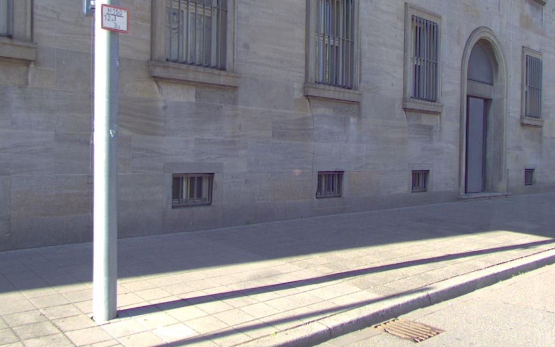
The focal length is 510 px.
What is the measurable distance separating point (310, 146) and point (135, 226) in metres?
3.92

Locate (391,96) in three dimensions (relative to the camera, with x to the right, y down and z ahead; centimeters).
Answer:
(260, -170, 1170)

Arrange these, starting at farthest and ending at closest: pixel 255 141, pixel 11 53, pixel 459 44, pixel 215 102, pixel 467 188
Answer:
pixel 467 188
pixel 459 44
pixel 255 141
pixel 215 102
pixel 11 53

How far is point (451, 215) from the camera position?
1094 cm

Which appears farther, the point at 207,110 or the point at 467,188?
the point at 467,188

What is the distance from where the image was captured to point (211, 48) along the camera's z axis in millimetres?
8161

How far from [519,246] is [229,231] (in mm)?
4485

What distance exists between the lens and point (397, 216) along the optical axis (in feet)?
34.0

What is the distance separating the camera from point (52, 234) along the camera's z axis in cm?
659

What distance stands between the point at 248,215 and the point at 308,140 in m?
1.97

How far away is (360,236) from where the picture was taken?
26.7 feet

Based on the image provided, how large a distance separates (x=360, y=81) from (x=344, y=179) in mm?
2030

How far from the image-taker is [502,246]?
7.98 metres

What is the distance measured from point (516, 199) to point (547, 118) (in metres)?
4.48

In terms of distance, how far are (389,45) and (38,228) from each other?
837cm

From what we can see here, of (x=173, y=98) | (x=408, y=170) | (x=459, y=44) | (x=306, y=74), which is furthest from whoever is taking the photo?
(x=459, y=44)

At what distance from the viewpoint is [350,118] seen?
10732mm

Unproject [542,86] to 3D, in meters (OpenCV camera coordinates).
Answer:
(8.89, -2.84, 17.41)

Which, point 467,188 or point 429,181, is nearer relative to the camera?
point 429,181

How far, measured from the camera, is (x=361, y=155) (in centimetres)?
1101

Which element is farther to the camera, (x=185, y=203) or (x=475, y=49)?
(x=475, y=49)

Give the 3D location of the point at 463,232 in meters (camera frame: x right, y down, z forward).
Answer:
(3.23, 0.98, 9.06)

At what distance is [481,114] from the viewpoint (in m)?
15.2
